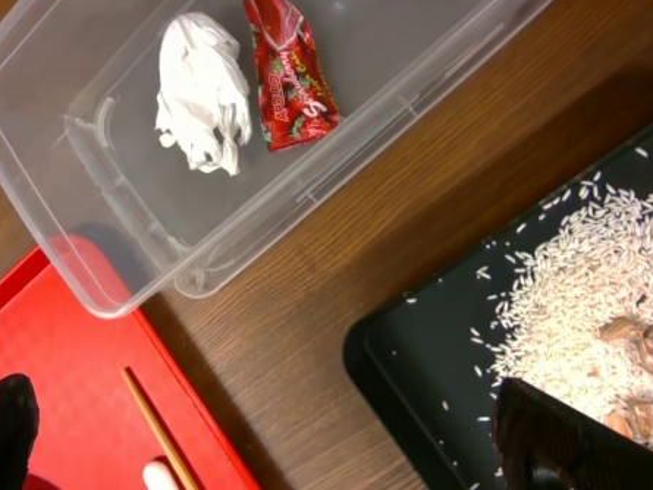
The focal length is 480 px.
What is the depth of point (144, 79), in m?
0.360
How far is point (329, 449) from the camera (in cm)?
32.3
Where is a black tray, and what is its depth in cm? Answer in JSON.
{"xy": [413, 357], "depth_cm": 30.5}
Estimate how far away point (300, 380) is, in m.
0.329
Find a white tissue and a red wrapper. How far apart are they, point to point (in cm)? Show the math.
White tissue: pixel (204, 87), depth ≈ 31.5 cm
Red wrapper: pixel (295, 99), depth ≈ 30.6 cm
Difference across the image ≈ 6.0 cm
Depth difference = 31.5 − 30.6 = 0.9 cm
Straight-line distance = √(difference across the image² + depth difference²) = √(6.0² + 0.9²) = 6.1 cm
